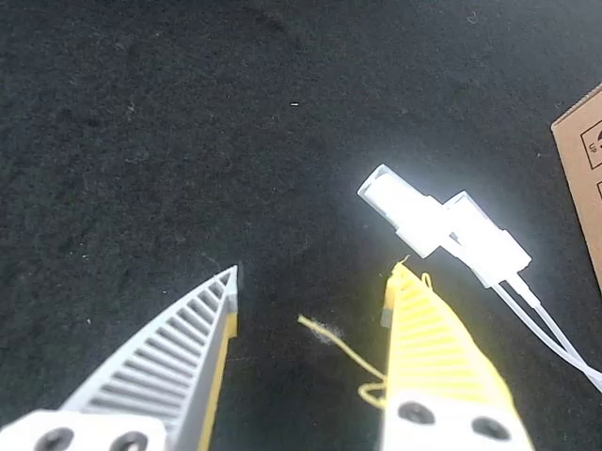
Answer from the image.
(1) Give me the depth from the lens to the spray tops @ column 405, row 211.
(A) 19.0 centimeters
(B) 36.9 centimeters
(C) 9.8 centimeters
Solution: A
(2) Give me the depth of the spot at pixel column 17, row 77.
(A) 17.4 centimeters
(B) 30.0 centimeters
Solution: A
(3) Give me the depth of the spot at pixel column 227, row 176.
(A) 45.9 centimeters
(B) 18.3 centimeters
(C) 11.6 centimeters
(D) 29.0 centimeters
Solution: B
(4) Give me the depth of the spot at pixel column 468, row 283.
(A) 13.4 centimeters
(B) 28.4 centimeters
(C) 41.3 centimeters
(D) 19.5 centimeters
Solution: D
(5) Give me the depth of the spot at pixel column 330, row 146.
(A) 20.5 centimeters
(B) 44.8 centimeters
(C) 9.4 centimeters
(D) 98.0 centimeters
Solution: A
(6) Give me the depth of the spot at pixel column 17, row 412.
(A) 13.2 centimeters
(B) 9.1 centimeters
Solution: A
